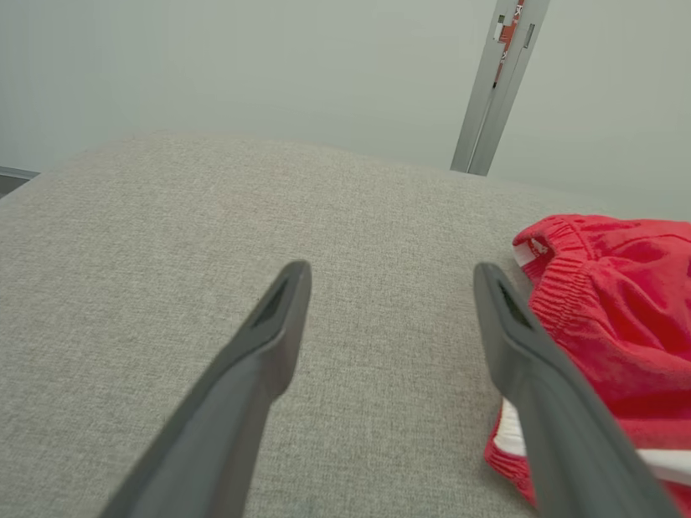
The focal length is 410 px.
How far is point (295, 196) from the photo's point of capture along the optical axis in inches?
13.19

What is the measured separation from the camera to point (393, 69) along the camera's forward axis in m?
0.662

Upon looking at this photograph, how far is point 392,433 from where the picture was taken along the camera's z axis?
0.604 ft

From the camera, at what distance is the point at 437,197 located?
0.364m

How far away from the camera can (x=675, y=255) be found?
0.160 meters

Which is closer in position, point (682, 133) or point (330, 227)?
point (330, 227)

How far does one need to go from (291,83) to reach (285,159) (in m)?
0.366

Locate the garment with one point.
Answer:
(688, 360)

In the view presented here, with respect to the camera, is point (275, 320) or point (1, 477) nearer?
point (275, 320)

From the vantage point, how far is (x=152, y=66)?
71.9 cm

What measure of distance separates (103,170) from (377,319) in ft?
0.896

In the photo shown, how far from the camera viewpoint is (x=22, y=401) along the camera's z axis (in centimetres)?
18.3

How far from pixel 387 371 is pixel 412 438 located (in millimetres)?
36

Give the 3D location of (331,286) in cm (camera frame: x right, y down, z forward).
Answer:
(-0.8, 1.7, 25.0)

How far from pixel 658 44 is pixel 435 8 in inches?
13.83

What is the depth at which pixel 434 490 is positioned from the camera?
16.7cm

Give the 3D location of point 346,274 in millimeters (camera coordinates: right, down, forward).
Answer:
(1, 10, 261)

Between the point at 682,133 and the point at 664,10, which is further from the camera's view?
the point at 682,133
